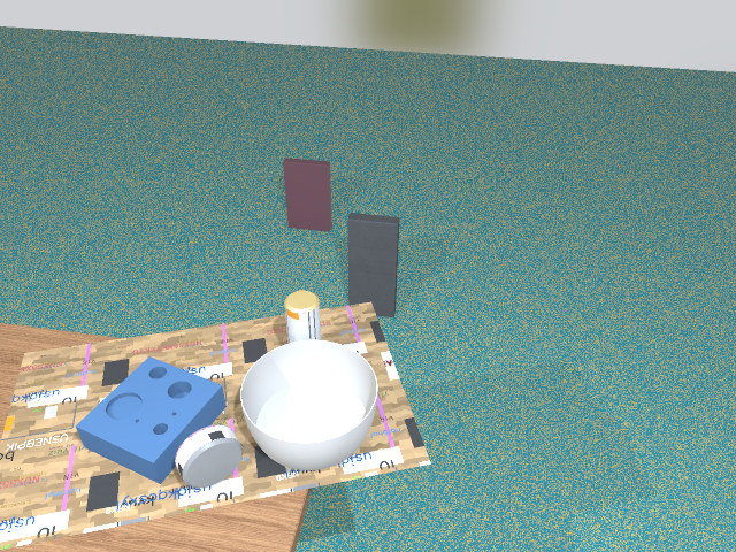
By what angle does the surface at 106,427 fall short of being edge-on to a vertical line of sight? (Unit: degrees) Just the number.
90
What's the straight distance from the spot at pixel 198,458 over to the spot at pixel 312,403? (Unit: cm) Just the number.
21.4
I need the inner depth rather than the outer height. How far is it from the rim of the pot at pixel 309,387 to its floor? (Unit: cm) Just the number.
7.7
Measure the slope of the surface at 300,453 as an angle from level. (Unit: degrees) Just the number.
85
